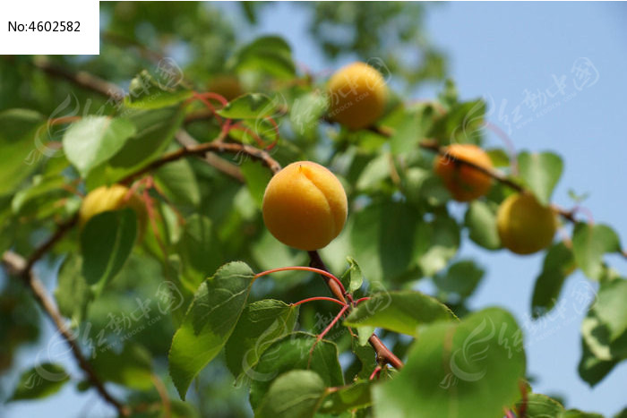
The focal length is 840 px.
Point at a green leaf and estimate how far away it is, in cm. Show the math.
Position in the image: (209, 322)
Edge pixels: (175, 385), (243, 263)
Span in pixels = √((243 − 175)² + (385 − 263)²) = 140 px
Real span ≈ 6.2 cm
Distance = focal length × real span / span in pixels = 840 × 6.2 / 140 = 37.2 cm
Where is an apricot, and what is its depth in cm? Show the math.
Position in the image: (304, 206)
Edge pixels: (297, 162), (313, 249)
Span in pixels = √((313 − 297)² + (249 − 162)²) = 88 px
Real span ≈ 4.2 cm
Distance = focal length × real span / span in pixels = 840 × 4.2 / 88 = 40.1 cm
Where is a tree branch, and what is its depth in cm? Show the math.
Position in the image: (373, 338)
Edge pixels: (308, 251), (397, 369)
Span in pixels = √((397 − 308)² + (369 − 251)²) = 148 px
Real span ≈ 6.4 cm
Distance = focal length × real span / span in pixels = 840 × 6.4 / 148 = 36.3 cm
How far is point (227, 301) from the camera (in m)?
0.379
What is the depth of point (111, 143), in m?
0.470
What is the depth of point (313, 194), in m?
0.396
